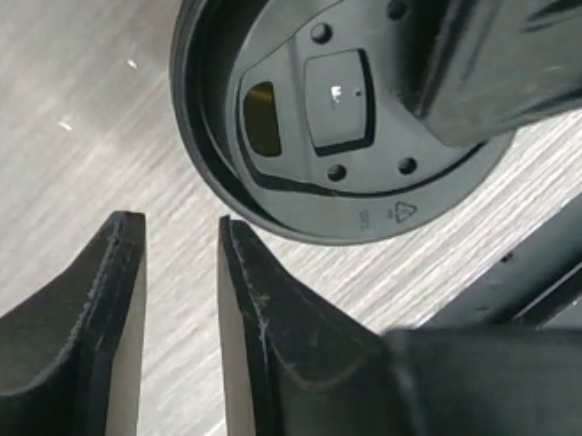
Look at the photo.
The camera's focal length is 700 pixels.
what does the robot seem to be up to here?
handling a round lid
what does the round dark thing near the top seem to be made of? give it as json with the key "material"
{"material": "plastic"}
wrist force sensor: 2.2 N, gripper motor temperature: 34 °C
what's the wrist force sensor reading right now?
the wrist force sensor reads 2.2 N.
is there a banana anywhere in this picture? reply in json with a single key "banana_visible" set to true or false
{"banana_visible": false}
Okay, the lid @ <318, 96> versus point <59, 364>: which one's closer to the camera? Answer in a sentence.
The closer one is point <59, 364>.
